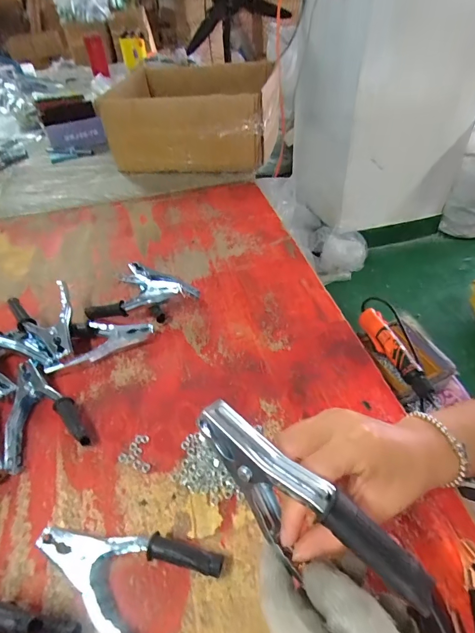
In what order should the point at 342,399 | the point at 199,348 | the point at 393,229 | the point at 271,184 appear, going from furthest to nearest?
the point at 393,229 → the point at 271,184 → the point at 199,348 → the point at 342,399

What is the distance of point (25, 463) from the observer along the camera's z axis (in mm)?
372

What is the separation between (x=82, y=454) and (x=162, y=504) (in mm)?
105

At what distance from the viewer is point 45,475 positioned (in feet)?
1.188

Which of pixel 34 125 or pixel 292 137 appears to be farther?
pixel 292 137

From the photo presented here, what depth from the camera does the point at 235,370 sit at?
0.445 meters

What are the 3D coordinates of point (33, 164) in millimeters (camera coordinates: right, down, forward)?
(-581, -435, 1018)

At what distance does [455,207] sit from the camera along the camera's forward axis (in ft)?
6.585

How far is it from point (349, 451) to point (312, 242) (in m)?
1.869

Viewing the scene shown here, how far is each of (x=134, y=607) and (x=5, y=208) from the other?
87.2cm

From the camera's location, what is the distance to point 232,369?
447 mm

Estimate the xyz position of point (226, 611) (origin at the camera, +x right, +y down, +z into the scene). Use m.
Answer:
(-0.008, 0.228, 0.276)

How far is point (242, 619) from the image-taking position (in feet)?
0.895

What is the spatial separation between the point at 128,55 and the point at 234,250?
180.3 centimetres

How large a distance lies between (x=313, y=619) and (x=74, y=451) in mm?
282

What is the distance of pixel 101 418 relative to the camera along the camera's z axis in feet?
1.329

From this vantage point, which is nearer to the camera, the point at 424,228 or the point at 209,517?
the point at 209,517

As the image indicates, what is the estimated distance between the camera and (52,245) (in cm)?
68.8

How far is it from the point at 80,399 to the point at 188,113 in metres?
0.696

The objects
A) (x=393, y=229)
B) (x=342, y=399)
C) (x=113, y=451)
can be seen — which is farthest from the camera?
(x=393, y=229)

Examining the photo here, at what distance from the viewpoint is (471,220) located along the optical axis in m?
2.076

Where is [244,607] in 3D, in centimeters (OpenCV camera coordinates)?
(0.6, 22.6, 27.8)

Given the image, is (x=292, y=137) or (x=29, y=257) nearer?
(x=29, y=257)
